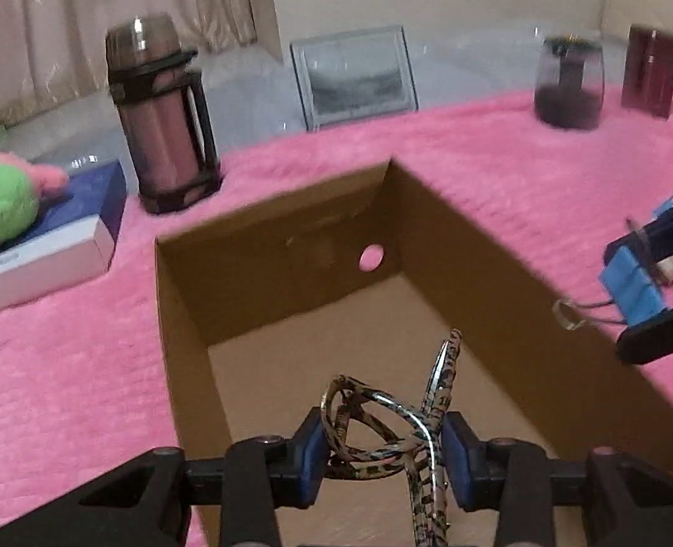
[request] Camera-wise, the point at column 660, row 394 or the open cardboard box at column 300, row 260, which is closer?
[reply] The point at column 660, row 394 is closest.
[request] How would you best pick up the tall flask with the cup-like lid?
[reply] Grip its side handle, keeping it upright.
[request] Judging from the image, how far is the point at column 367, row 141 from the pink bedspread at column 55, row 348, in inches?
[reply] Estimated: 20.7 inches.
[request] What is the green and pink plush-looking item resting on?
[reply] It is resting on a blue and white box.
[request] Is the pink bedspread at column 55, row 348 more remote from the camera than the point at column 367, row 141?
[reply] no
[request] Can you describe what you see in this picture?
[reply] Your gripper is holding a patterned, looped cord-like item over an open cardboard box on a fluffy pink cover, with a flask, a framed panel and other items around it.
